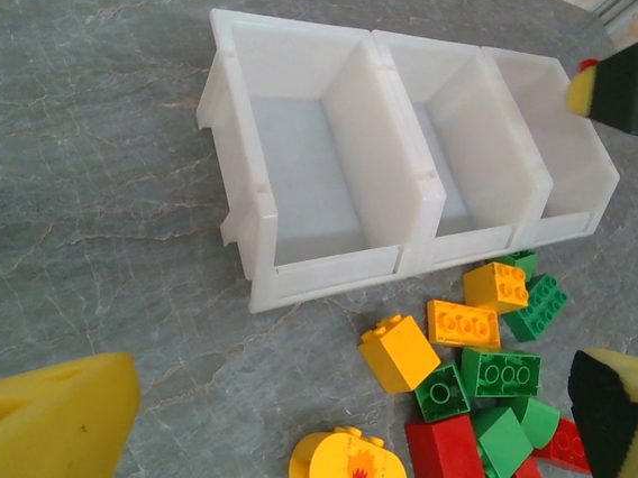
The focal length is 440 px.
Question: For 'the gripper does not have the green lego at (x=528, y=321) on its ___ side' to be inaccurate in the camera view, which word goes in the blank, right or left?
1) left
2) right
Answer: 2

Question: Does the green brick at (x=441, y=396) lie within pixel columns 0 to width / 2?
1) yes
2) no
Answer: 2

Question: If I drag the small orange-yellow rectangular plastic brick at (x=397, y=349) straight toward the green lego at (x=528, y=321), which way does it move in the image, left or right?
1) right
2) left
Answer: 1

